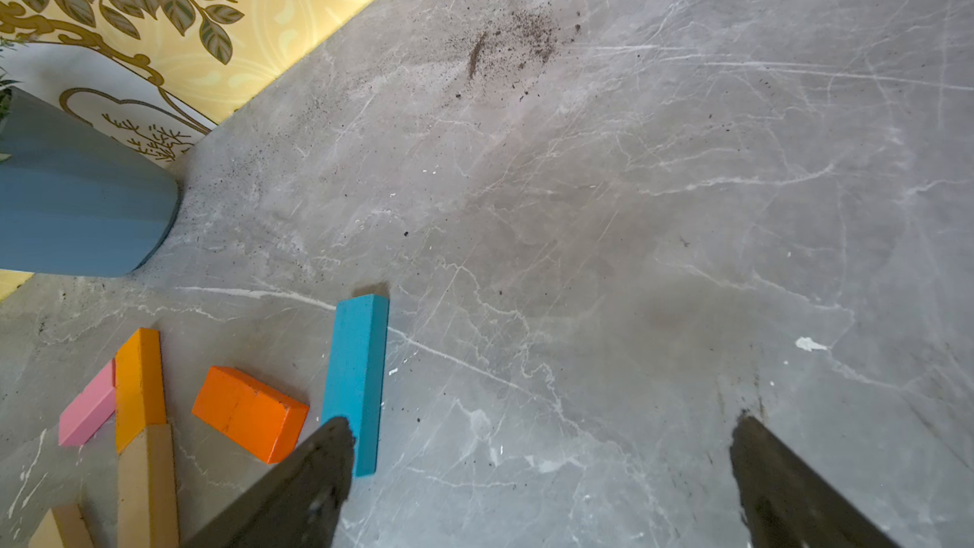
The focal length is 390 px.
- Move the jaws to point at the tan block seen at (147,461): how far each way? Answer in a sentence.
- Getting the TCP in line with the tan block seen at (147,461) takes 26.1 cm left and 16.3 cm down.
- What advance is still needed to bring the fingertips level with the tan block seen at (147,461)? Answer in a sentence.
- The axial distance from the jaws to the tan block seen at (147,461) is 10.0 cm.
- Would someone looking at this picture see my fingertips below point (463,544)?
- No.
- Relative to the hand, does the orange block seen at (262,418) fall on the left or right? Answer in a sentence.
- With the gripper as reference, the orange block seen at (262,418) sits to the left.
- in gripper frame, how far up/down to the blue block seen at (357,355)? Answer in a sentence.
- In gripper coordinates, the vertical correction needed to align with the blue block seen at (357,355) is 7.9 cm down.
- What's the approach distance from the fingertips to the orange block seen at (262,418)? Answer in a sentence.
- The fingertips would come level with the orange block seen at (262,418) after a forward move of 9.7 cm.
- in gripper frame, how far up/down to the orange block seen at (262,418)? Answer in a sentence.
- The up/down offset of the orange block seen at (262,418) from the tool axis, in the end effector's frame, is 12.0 cm down.
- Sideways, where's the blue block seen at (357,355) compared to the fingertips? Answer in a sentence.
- The sideways correction needed to align the end effector with the blue block seen at (357,355) is 10.3 cm left.
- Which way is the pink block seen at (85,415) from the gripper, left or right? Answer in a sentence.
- To grasp the pink block seen at (85,415), the jaws have to slide left.
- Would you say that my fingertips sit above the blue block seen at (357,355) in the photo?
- No.
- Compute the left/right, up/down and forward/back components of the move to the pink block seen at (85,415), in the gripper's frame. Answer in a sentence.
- Measured from the fingertips in the end effector's frame, the pink block seen at (85,415) lies 35.4 cm left, 17.7 cm down and 14.3 cm forward.
